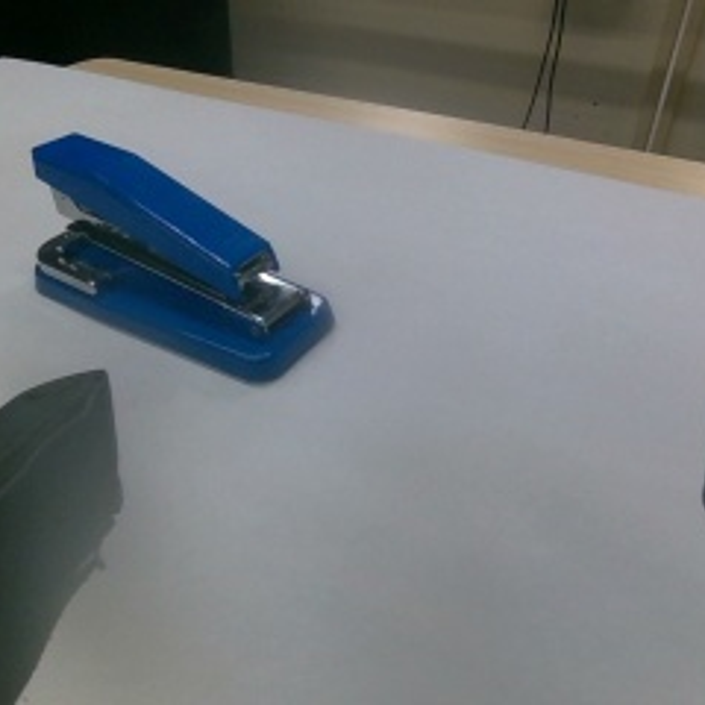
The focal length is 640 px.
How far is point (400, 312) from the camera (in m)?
0.262
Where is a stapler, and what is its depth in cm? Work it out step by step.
Pixel: (160, 265)
Endpoints: (138, 336), (200, 197)
Span in the image = √((200 - 138)² + (336 - 197)²) = 152 px
Physical span ≈ 5.9 cm
Depth = focal length · physical span / span in the image = 640 · 5.9 / 152 = 24.8 cm
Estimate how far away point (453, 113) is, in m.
1.480
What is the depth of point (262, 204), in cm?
33.7
